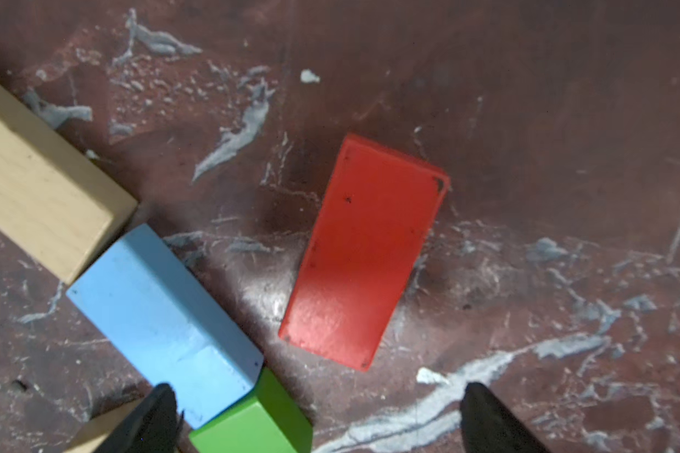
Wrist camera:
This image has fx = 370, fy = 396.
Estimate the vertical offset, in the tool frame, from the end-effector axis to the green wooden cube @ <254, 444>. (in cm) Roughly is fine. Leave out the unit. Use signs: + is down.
4
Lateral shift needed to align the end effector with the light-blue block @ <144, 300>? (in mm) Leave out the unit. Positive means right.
-54
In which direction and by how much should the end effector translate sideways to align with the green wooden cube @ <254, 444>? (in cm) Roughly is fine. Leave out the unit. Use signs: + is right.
-2
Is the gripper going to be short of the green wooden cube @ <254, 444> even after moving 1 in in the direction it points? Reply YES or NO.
NO.
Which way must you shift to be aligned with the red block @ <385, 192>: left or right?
right
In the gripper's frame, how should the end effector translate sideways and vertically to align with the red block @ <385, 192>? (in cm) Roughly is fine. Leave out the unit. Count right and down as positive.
2, -4
